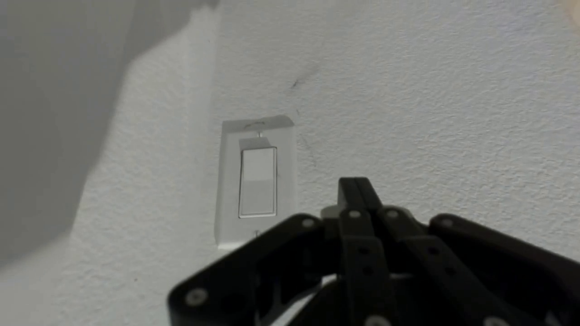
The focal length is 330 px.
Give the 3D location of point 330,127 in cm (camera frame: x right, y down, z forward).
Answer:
(3.6, -3.5, 31.2)

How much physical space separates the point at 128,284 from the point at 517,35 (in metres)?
0.393

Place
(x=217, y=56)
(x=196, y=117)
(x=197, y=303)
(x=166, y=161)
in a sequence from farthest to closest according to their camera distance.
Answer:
(x=217, y=56) → (x=196, y=117) → (x=166, y=161) → (x=197, y=303)

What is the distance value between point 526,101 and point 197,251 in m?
0.311

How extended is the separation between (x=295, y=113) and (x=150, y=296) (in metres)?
0.198

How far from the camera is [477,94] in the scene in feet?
0.990

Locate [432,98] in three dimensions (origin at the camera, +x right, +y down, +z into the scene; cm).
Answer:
(13.0, -6.1, 30.8)

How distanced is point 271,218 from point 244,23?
0.242 m

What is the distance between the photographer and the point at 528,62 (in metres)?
0.308

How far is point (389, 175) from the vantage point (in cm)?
28.1

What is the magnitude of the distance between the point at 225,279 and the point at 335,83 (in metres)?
0.274

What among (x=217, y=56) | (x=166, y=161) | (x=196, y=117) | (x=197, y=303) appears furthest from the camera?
(x=217, y=56)

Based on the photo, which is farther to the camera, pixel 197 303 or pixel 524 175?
pixel 524 175

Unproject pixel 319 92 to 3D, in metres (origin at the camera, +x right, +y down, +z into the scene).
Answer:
(0.027, -0.072, 0.333)

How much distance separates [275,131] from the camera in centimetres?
31.7

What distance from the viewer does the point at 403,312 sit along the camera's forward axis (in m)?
0.080

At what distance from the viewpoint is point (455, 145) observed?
0.283 m

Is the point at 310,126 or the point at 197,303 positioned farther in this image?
the point at 310,126

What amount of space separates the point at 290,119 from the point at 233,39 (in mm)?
133

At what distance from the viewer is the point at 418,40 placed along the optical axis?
34.0cm

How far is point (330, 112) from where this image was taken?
32.0cm

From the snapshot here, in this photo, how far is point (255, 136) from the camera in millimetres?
318
